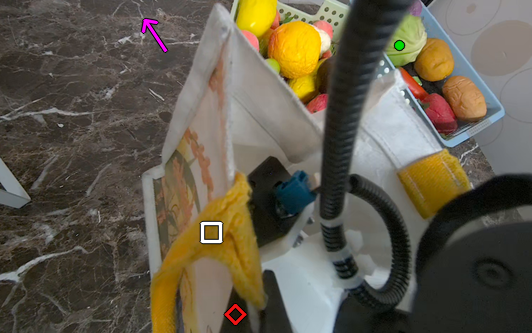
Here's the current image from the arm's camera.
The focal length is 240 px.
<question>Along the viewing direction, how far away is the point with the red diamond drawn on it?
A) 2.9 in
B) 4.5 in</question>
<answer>A)</answer>
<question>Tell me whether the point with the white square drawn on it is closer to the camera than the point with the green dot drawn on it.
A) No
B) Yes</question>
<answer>B)</answer>
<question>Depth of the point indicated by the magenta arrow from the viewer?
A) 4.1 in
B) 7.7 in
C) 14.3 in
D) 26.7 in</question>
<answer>C)</answer>
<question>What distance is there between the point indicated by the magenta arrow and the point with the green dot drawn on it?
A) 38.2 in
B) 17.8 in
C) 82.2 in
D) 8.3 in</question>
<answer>B)</answer>
